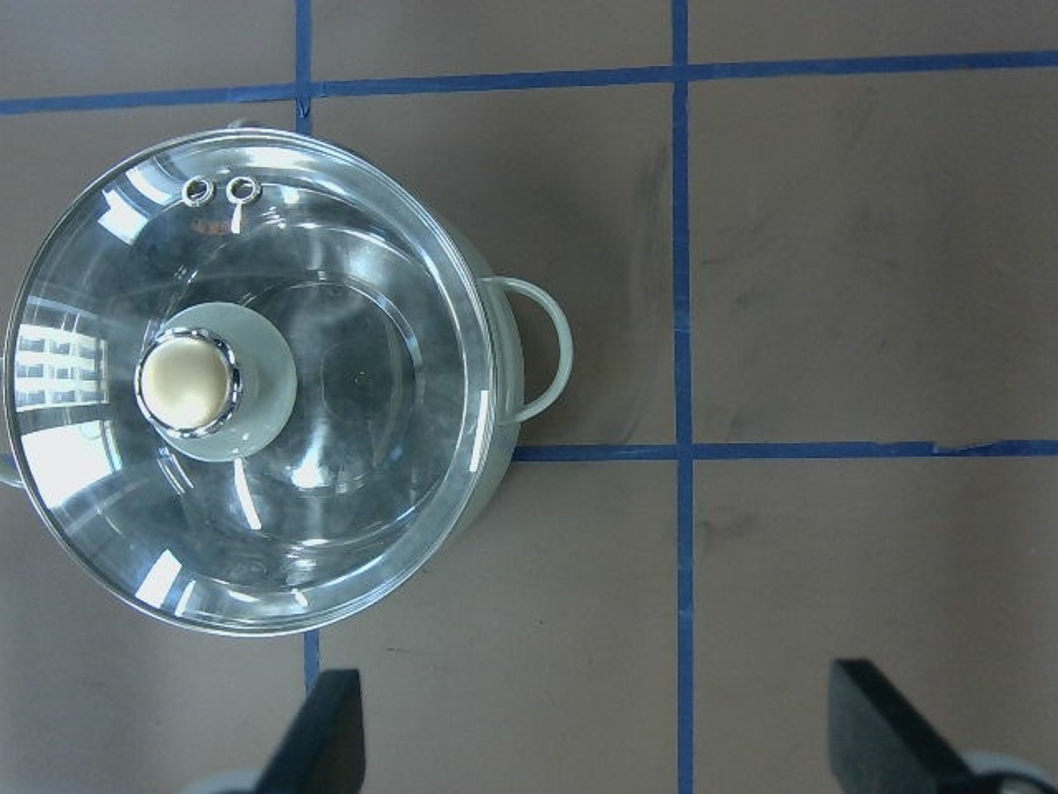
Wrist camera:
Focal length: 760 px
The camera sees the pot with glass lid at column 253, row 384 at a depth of twelve inches.
